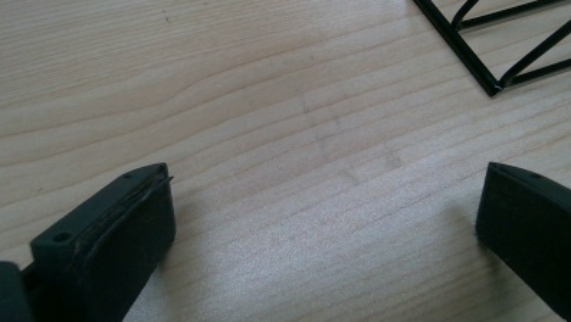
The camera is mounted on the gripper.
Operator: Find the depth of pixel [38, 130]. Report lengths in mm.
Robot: Roughly 119 millimetres
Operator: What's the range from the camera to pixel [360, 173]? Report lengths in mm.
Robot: Roughly 107 millimetres
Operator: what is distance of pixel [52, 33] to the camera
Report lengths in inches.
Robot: Roughly 5.5 inches
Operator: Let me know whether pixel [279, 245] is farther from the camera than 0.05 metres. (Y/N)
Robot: Y
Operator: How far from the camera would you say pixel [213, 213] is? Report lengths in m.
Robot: Roughly 0.103 metres
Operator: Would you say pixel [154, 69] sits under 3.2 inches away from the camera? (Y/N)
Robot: N
